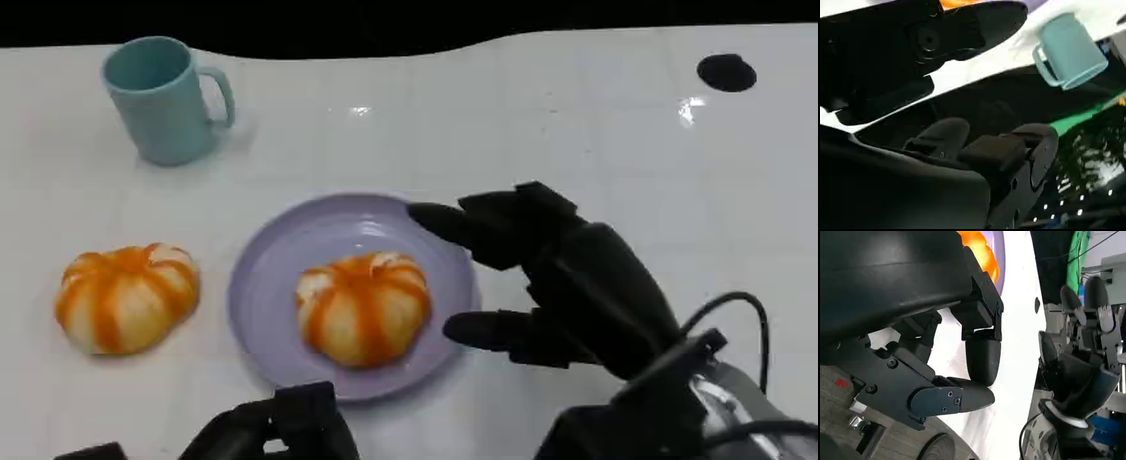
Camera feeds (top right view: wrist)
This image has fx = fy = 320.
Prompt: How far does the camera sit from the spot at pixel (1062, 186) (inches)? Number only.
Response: 173.6

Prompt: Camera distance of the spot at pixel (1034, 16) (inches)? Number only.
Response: 16.6

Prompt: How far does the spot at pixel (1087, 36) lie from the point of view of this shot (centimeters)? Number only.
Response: 45.1

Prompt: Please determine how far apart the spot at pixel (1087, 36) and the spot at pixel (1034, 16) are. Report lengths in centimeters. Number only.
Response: 9.2

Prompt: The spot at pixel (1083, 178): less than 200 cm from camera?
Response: no

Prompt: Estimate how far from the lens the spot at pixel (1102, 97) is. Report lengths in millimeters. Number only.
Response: 1003

